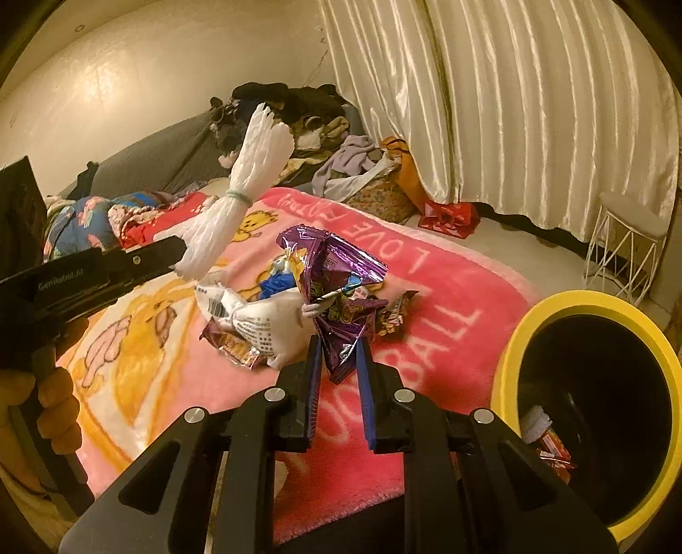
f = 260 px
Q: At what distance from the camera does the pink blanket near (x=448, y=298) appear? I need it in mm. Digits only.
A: 286
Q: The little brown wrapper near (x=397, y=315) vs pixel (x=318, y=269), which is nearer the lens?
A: pixel (x=318, y=269)
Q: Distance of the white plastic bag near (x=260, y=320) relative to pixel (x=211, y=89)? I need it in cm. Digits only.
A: 249.4
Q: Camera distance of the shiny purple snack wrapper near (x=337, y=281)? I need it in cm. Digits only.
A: 12.3
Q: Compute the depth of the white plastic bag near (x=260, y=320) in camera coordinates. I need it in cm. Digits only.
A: 23.8
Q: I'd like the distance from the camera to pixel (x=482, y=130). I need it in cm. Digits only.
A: 103.0
